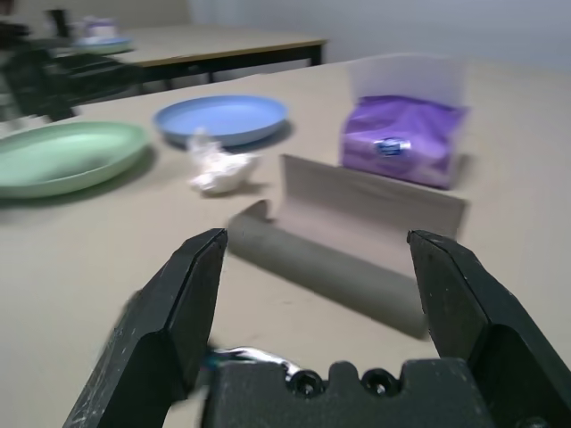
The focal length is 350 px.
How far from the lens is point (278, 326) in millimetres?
205

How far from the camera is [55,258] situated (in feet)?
0.851

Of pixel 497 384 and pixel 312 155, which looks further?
pixel 312 155

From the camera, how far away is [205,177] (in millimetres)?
335

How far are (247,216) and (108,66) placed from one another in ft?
0.594

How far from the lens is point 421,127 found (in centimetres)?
33.9

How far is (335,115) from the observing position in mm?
557

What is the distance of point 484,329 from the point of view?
76 mm

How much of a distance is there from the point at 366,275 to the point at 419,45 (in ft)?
5.412

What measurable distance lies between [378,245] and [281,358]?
122 mm

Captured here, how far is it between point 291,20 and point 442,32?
3.353ft

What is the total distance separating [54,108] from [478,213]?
0.383 meters

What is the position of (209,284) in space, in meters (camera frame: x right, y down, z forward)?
(-0.022, 0.022, 0.103)

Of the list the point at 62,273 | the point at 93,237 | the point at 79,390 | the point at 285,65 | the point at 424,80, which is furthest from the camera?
the point at 285,65

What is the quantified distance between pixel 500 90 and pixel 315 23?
1587mm

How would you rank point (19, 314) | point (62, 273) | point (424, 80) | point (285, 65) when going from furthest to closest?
point (285, 65) → point (424, 80) → point (62, 273) → point (19, 314)

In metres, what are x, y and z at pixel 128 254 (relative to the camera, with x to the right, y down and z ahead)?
(-0.118, 0.032, 0.263)

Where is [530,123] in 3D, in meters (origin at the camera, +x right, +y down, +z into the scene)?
(0.364, -0.130, 0.514)

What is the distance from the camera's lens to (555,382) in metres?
0.062

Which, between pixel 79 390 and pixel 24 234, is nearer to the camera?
pixel 79 390

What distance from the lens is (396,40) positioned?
1.633m

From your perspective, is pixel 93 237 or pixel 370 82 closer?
pixel 93 237

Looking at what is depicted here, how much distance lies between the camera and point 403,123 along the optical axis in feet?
1.145
